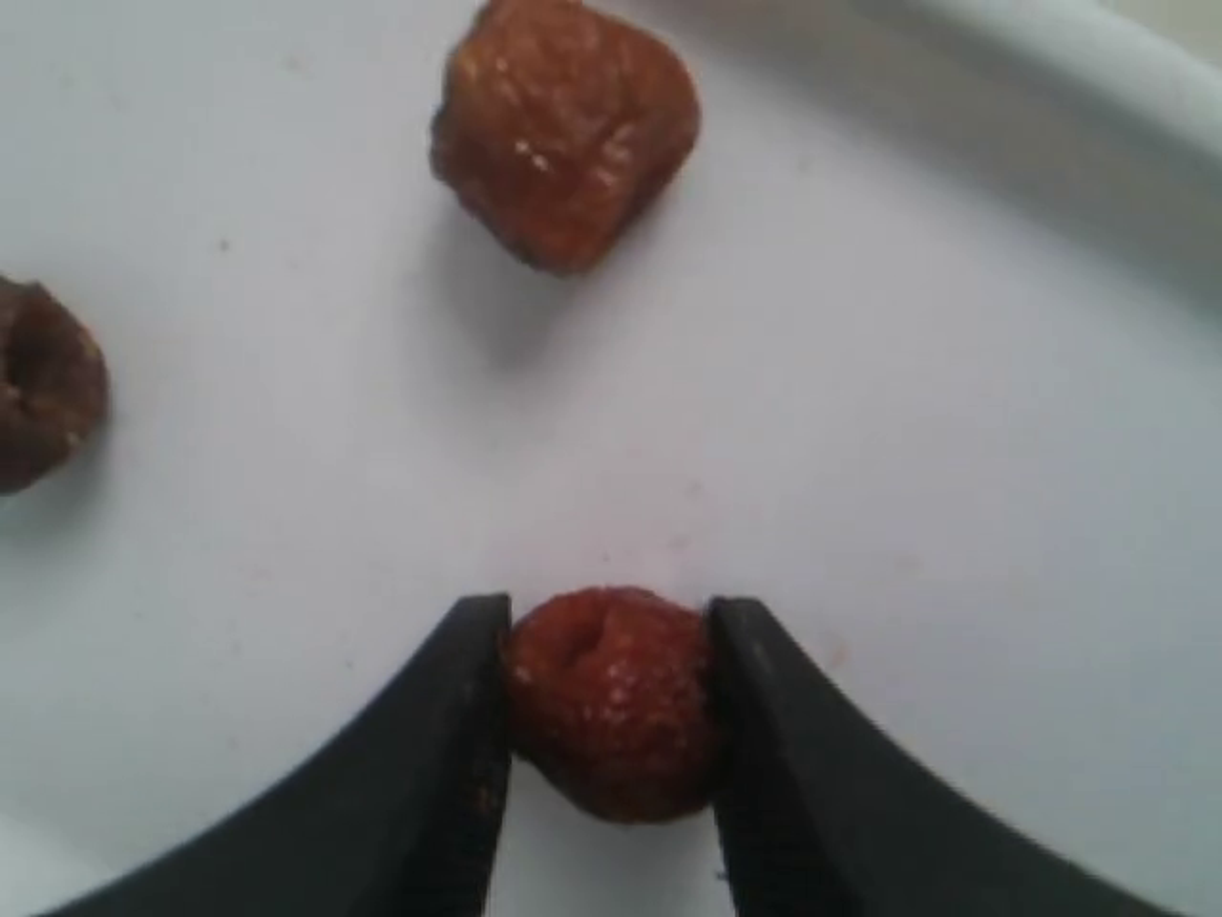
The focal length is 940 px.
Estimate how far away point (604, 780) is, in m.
0.098
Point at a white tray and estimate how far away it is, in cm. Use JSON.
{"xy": [917, 440], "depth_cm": 11.0}
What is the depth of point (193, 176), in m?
0.109
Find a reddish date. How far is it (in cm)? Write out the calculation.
Location: (615, 702)
Edges: (598, 586), (623, 822)
Size in pixels = sqrt((623 - 598)^2 + (822 - 586)^2) = 237 px
True size: about 2.6 cm
Depth = focal length * true size / size in pixels = 940 * 2.6 / 237 = 10.3 cm
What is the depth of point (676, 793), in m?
0.100
